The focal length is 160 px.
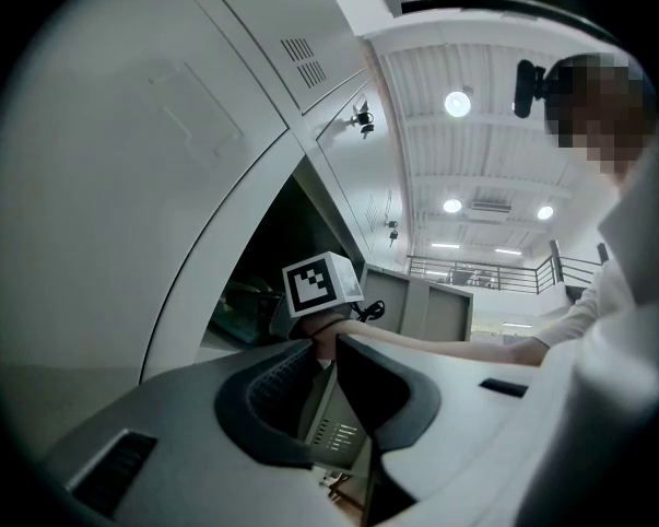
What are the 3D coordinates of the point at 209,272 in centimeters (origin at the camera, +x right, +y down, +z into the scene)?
(-7.4, 0.6, 8.9)

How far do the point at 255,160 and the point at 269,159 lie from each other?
1.4cm

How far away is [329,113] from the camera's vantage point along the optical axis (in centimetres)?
17.0

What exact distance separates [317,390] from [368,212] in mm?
361

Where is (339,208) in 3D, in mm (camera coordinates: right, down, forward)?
(14, -76, 220)

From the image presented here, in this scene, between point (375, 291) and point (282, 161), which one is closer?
point (282, 161)

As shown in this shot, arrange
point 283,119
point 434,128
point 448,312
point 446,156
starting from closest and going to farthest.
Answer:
1. point 283,119
2. point 448,312
3. point 434,128
4. point 446,156

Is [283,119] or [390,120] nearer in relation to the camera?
[283,119]

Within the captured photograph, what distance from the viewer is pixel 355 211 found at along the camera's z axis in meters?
0.269

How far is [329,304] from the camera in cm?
17.9

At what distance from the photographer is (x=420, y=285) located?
0.316 m

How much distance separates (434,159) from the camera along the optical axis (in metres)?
3.310

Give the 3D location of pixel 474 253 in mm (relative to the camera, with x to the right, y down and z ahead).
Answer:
(4760, -309, 4402)

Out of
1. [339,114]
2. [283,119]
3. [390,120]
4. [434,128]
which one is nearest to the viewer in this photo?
[283,119]

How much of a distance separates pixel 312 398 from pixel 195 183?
35.3 centimetres

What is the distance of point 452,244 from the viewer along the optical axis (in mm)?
4739

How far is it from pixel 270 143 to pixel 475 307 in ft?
17.155

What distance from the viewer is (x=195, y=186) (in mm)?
73

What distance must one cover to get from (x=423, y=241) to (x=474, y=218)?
1808 mm

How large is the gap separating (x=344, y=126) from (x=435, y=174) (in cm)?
492.5

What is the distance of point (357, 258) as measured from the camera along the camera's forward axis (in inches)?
12.94

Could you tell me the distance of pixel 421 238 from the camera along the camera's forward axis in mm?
5230

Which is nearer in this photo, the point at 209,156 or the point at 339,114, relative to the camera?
the point at 209,156
